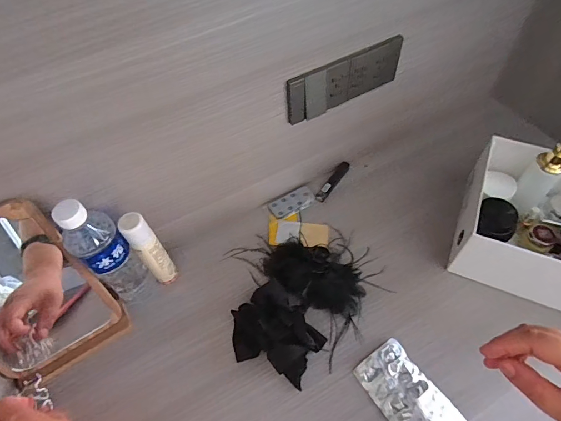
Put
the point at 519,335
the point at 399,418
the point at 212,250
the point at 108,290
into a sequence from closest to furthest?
the point at 519,335
the point at 399,418
the point at 108,290
the point at 212,250

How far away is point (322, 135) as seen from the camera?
67.6 centimetres

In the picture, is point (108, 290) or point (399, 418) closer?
point (399, 418)

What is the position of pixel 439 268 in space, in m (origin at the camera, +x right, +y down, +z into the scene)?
(0.254, 0.093, 0.591)

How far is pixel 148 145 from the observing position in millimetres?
544

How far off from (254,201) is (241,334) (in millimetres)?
232

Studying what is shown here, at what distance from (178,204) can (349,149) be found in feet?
1.070

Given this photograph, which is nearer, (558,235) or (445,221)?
(558,235)

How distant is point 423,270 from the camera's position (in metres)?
0.590

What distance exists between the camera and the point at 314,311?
548 millimetres

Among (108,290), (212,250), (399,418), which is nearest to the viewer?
(399,418)

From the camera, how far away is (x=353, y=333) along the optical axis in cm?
54.0

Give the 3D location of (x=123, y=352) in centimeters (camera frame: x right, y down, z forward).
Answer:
(-22.5, 20.2, 52.8)

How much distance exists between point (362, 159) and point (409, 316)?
11.57 inches

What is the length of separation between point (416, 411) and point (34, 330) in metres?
0.555

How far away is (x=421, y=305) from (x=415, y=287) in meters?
0.027

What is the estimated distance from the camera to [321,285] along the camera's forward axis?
0.557 meters

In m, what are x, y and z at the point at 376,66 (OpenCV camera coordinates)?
(0.144, -0.216, 0.555)

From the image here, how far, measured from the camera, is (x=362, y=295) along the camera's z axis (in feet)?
1.865

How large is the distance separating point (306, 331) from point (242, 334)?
0.315 ft

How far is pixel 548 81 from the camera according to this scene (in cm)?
71.8

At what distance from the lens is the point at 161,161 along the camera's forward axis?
56.4cm
